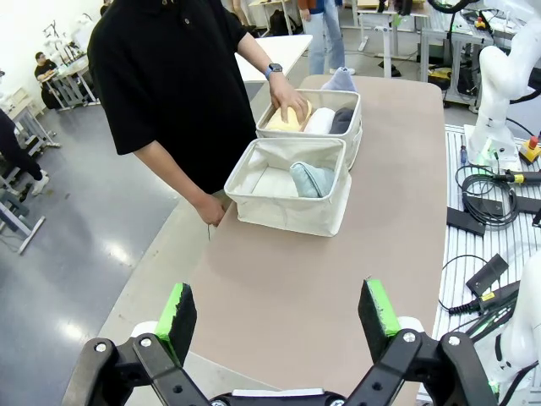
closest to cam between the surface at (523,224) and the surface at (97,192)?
the surface at (523,224)
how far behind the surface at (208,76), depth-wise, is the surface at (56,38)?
294.1 cm
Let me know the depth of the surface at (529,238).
73.8 cm
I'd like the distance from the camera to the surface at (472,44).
239.4 cm
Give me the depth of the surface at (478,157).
96.1 cm
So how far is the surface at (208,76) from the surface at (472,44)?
317.9 cm
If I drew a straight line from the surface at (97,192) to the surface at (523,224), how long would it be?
324.9 cm
